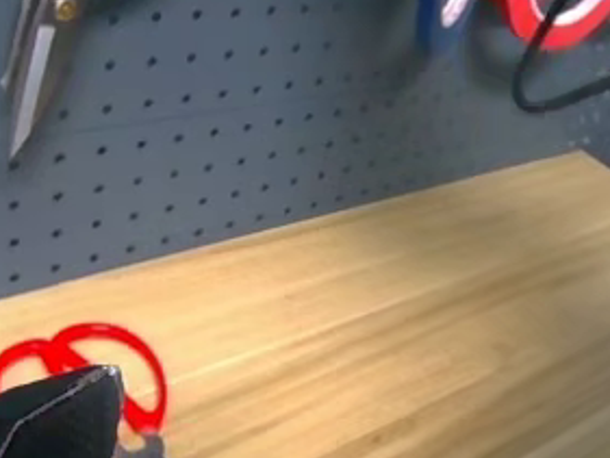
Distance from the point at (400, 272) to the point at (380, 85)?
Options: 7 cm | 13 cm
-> 13 cm
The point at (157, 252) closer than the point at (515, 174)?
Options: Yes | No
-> Yes
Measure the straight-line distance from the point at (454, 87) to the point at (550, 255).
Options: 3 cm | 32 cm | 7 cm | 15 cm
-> 15 cm
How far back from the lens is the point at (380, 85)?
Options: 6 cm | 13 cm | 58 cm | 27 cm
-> 58 cm
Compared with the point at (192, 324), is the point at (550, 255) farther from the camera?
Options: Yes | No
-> Yes
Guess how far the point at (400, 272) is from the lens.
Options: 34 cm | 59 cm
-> 59 cm
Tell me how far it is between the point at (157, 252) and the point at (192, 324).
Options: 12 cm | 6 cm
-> 6 cm
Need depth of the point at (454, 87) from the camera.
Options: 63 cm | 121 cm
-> 63 cm
